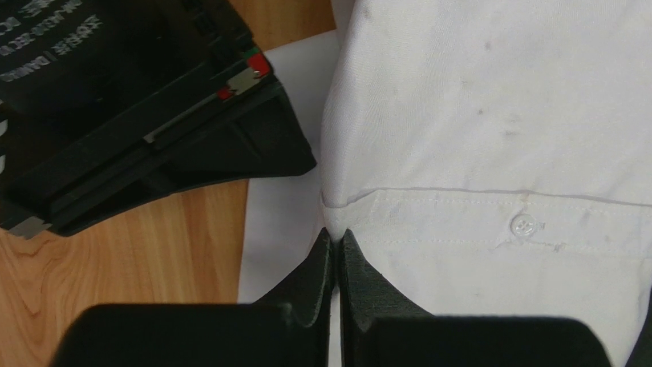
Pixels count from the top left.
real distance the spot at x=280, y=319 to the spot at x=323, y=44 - 20 cm
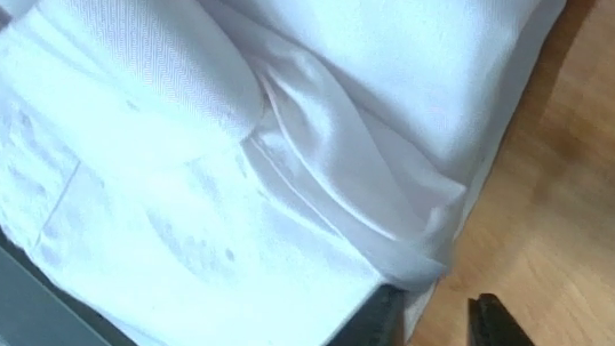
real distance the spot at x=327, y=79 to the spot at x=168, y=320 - 12 cm
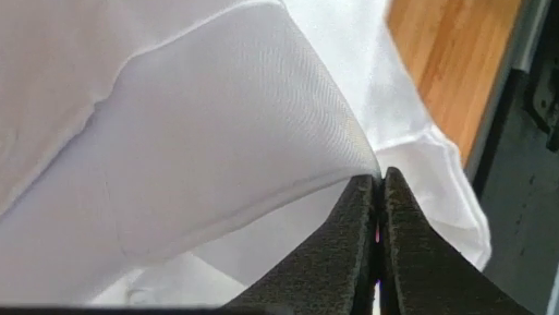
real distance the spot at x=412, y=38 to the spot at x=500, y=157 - 12 cm
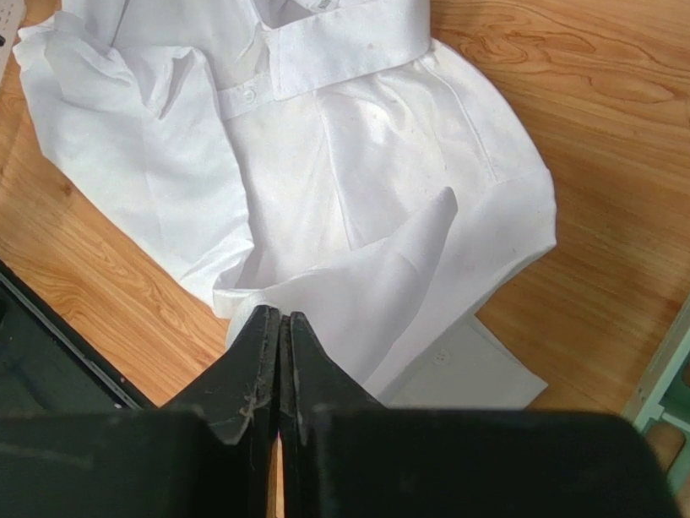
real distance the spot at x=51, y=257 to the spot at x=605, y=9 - 53 cm
